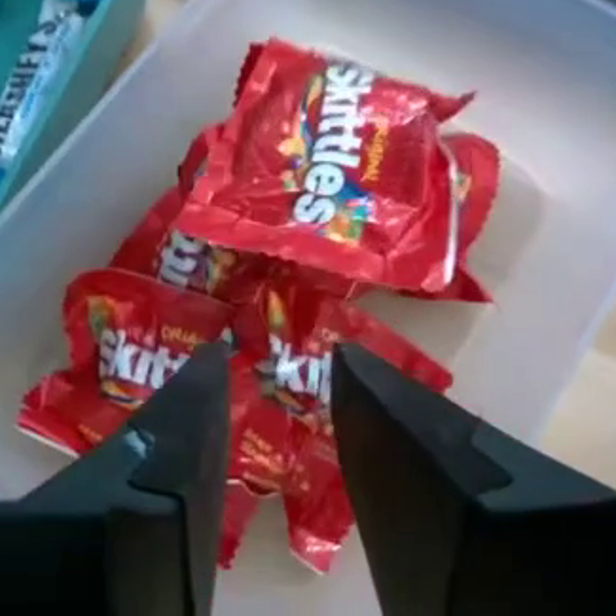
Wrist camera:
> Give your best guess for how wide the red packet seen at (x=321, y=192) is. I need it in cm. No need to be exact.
6 centimeters.
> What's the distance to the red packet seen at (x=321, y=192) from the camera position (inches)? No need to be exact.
7 inches.
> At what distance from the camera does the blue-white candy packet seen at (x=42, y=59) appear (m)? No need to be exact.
0.21 meters.
